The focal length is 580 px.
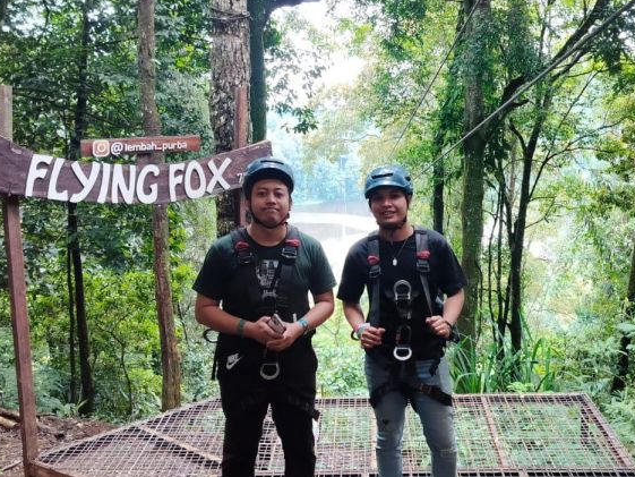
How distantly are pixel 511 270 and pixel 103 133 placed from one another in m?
6.07

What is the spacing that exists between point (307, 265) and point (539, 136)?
7.39 metres

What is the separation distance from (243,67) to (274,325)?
9.81 feet

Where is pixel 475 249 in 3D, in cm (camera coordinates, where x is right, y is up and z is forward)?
(184, -13, 658)

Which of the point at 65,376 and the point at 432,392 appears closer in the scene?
the point at 432,392

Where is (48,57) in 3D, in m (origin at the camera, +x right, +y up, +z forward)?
(-2.98, 2.04, 7.08)

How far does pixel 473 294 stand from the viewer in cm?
667

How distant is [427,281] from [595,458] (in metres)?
1.81

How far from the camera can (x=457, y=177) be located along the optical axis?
307 inches

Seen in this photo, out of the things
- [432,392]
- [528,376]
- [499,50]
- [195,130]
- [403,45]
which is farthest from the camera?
[403,45]

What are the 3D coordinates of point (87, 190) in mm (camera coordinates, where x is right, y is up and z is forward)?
(-1379, 290, 3804)

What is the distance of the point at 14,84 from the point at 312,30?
241 inches

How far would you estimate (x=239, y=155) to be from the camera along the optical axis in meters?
3.98

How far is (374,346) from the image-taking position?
8.11 ft

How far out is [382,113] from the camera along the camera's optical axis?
985 cm

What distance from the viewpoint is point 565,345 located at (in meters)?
6.08

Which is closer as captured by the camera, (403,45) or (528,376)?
(528,376)

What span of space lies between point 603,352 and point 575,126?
4.47 m

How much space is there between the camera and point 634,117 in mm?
7431

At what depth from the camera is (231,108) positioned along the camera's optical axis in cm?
478

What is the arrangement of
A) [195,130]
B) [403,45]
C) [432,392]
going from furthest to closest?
[403,45], [195,130], [432,392]

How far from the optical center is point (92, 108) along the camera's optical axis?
25.1 feet

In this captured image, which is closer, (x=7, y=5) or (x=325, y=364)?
(x=7, y=5)
